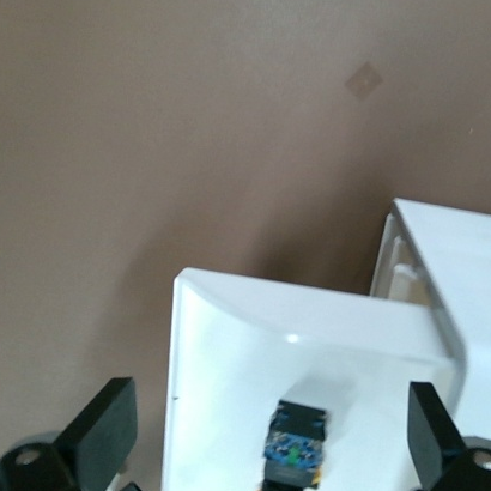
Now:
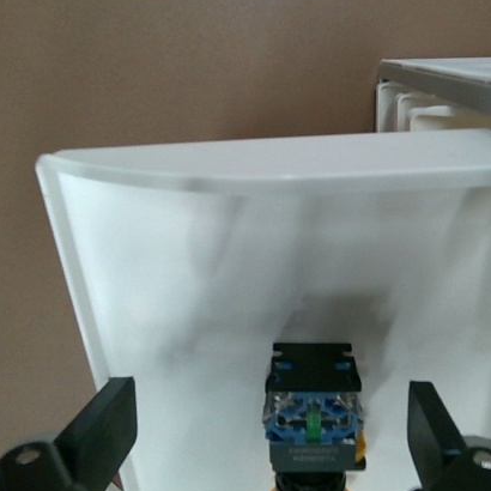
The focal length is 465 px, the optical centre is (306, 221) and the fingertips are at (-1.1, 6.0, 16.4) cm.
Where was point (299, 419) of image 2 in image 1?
[286, 449]
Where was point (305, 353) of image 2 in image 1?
[297, 411]
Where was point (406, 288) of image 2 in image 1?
[364, 385]
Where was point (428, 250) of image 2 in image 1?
[380, 371]
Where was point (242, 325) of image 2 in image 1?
[263, 385]
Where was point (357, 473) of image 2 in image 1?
out of view
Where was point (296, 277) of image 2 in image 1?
[302, 366]
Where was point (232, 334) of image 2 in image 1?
[255, 389]
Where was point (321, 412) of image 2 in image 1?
[299, 449]
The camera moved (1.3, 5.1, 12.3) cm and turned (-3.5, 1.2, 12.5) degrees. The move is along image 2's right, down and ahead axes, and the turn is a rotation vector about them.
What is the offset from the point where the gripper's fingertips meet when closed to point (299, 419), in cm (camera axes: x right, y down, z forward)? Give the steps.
Same point in image 1: (286, 449)
Lens distortion: small
Corrected for the turn = (286, 449) rotated by (3.5, -1.2, -12.5) degrees = (322, 415)
Disparity in x = 322 - 299 = 23 px
Pixels from centre = 322 - 306 = 16 px
Depth = (focal length * move right - pixels from centre * move ahead) / disparity = (465 * 1.3 - 16 * 12.3) / 23 = (604.5 - 196.8) / 23 = 407.7 / 23 = 17.7 cm
Right of the camera = (x - centre x) * depth / focal length = (299 - 306) * 17.7 / 465 = -0.3 cm
Down from the camera = (y - centre y) * depth / focal length = (419 - 221) * 17.7 / 465 = 7.5 cm
From the fingertips = (right, down, depth) - fingertips = (-0.3, 7.5, 17.7) - (-1.1, 6.0, 16.4) = (0.8, 1.5, 1.3) cm
Would the fingertips close on that exact spot? maybe
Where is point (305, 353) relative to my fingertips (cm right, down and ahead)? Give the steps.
Same point in image 1: (297, 411)
Lens distortion: small, but the shift is too small to rely on once the turn is undone
Depth ~ 18.2 cm
Right of the camera = (x - centre x) * depth / focal length = (305 - 306) * 18.2 / 465 = 0.0 cm
Down from the camera = (y - centre y) * depth / focal length = (353 - 221) * 18.2 / 465 = 5.2 cm
From the fingertips = (right, down, depth) - fingertips = (0.0, 5.2, 18.2) - (-1.1, 6.0, 16.4) = (1.1, -0.8, 1.8) cm
Would the fingertips close on that exact spot? no
